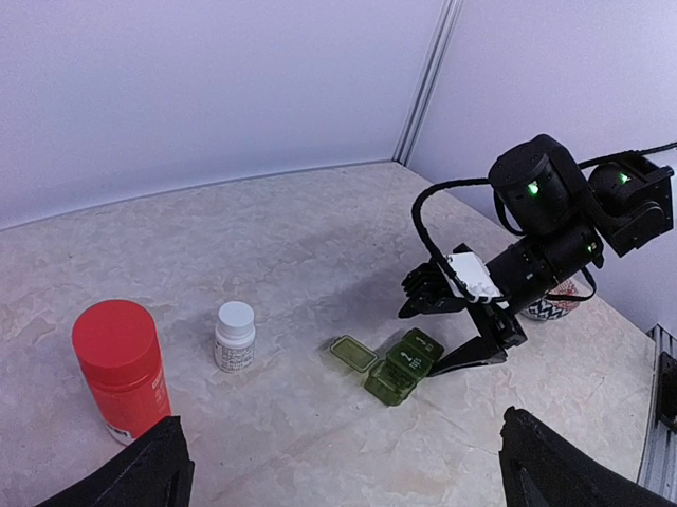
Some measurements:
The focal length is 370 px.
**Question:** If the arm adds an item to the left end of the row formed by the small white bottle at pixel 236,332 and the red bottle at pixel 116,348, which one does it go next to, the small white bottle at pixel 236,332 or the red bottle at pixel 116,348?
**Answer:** the red bottle

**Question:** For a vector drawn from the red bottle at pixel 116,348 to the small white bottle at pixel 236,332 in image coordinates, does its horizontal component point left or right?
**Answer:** right

